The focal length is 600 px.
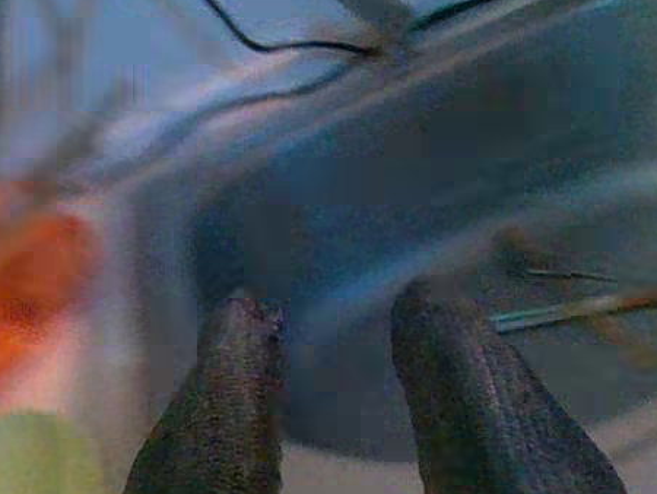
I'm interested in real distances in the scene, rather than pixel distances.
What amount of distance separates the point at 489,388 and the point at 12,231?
0.330 meters

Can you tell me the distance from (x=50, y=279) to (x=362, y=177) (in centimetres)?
24.2

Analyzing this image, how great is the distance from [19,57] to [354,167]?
0.264 meters

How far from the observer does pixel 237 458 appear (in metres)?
0.063

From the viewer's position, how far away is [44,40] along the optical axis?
1.425 ft

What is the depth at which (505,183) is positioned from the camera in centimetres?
50.9

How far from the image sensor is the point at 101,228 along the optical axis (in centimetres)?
40.0

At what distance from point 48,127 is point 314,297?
25.2 centimetres

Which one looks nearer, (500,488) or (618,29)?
(500,488)

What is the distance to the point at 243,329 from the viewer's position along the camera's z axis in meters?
0.086

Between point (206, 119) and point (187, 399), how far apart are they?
452 millimetres

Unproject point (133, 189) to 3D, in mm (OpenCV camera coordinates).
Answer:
(-148, -43, 442)

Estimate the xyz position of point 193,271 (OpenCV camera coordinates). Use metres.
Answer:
(-0.077, 0.014, 0.332)

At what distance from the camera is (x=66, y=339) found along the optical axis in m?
0.299

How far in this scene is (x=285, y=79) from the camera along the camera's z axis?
1.633 ft

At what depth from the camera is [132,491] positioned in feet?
0.205

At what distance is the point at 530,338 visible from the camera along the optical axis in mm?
452

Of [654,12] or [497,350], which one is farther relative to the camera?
[654,12]

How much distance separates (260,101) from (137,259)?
205mm

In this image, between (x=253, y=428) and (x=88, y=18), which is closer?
(x=253, y=428)

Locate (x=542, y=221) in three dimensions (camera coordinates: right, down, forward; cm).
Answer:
(18.3, -2.1, 51.7)
